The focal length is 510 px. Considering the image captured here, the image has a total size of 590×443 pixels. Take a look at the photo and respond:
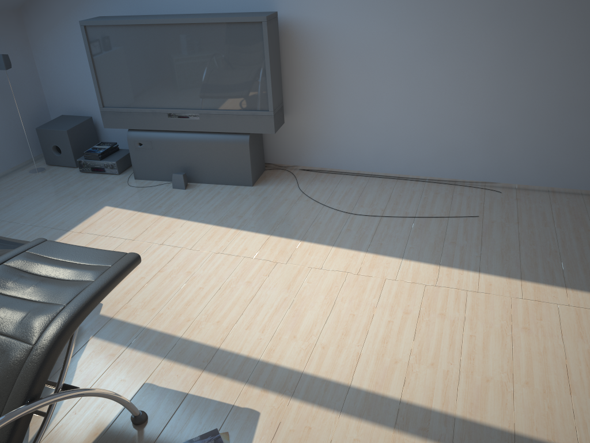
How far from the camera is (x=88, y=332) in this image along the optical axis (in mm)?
2970

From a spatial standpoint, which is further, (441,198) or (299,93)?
(299,93)

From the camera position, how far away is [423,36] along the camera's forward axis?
13.2 feet

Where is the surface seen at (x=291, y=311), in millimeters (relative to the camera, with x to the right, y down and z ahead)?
(-19, 537, 3041)

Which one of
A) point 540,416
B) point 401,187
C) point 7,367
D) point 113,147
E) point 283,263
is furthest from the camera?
point 113,147

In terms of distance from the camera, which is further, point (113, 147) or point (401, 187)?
point (113, 147)

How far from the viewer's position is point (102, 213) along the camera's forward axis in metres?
4.34

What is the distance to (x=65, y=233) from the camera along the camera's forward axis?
4.06 meters

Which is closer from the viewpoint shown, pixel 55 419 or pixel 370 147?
pixel 55 419

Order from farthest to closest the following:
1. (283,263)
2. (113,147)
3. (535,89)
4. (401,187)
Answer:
(113,147), (401,187), (535,89), (283,263)

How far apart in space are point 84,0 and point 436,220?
3.87m

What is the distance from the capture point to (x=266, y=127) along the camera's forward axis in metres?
4.41

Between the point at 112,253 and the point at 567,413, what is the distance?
2203mm

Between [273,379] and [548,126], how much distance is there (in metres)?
3.00

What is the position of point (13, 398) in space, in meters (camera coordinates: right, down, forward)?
(-0.98, 0.62, 1.78)

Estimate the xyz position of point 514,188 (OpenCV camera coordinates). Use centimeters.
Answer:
(187, -28, 435)

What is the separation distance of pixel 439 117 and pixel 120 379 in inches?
125

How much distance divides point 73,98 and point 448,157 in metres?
3.94

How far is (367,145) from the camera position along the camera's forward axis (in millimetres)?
4618

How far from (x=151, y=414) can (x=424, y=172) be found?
3123mm

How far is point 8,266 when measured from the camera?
91.9 inches

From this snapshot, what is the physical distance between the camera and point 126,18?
4.38 metres

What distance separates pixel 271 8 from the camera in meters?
4.34
